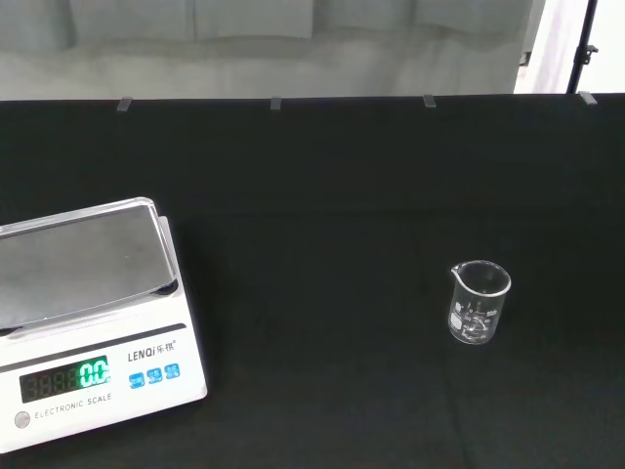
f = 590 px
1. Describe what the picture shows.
A white electronic scale with a lit green display and a small clear glass beaker sit on a black cloth-like surface, with a pale grey curtain behind.
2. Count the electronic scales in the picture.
There is one electronic scale.
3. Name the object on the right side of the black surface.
It is a clear glass beaker.
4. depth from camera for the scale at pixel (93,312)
573mm
